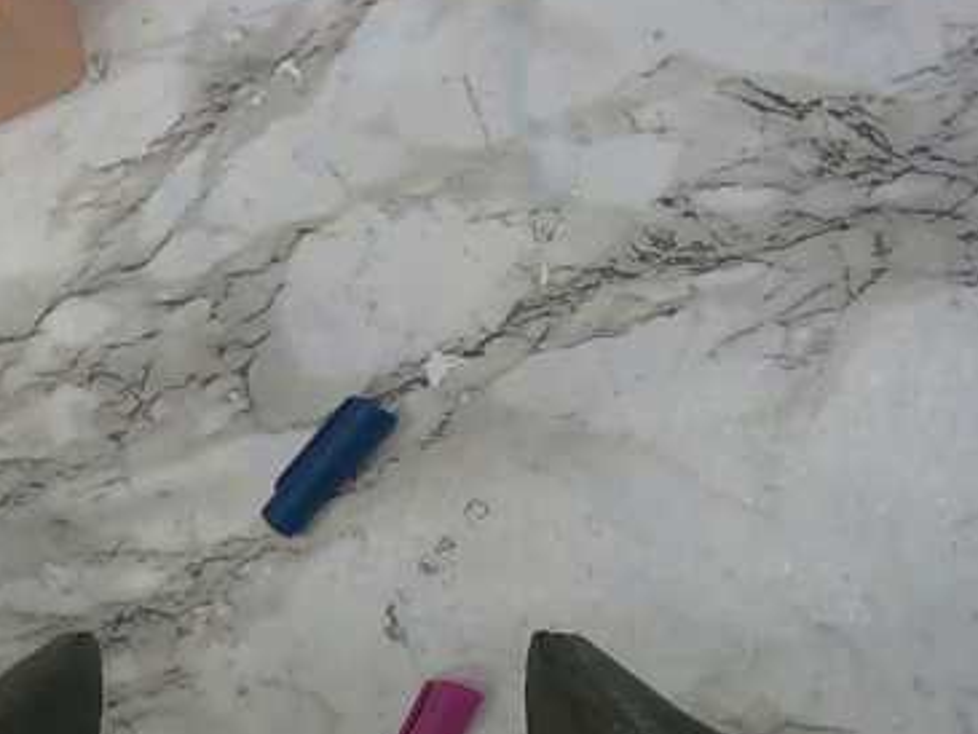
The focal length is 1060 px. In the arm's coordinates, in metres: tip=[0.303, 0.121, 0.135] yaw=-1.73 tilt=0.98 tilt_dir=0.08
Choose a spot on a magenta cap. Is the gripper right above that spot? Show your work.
Magenta cap: at (443, 713)
Going straight down, the gripper lands at: (486, 625)
Offset right in the picture ~ -0.009 m
Offset up in the picture ~ -0.021 m
Picture right, in the arm's axes = (cos(yaw), sin(yaw)) = (cos(-1.73), sin(-1.73)) = (-0.159, -0.987)
Picture up, in the arm's axes = (-sin(yaw), cos(yaw)) = (0.987, -0.159)
Move = offset right * picture right + offset up * picture up = -0.009 * (-0.159, -0.987) + (-0.021) * (0.987, -0.159) = (-0.019, 0.012) m
Goal = tip + move = (0.303, 0.121) + (-0.019, 0.012) = (0.284, 0.133) m
Distance to move = sqrt((-0.019)**2 + 0.012**2) = 0.022 m
Lined up (within 0.02 m)? 0.022 >= 0.02, so no
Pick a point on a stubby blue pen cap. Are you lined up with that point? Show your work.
Stubby blue pen cap: at (360, 424)
Going straight down, the gripper lands at: (486, 625)
Offset right in the picture ~ -0.027 m
Offset up in the picture ~ 0.049 m
Picture right, in the arm's axes = (cos(yaw), sin(yaw)) = (cos(-1.73), sin(-1.73)) = (-0.159, -0.987)
Picture up, in the arm's axes = (-sin(yaw), cos(yaw)) = (0.987, -0.159)
Move = offset right * picture right + offset up * picture up = -0.027 * (-0.159, -0.987) + 0.049 * (0.987, -0.159) = (0.053, 0.019) m
Goal = tip + move = (0.303, 0.121) + (0.053, 0.019) = (0.356, 0.140) m
Distance to move = sqrt(0.053**2 + 0.019**2) = 0.056 m
Lined up (within 0.02 m)? 0.056 >= 0.02, so no
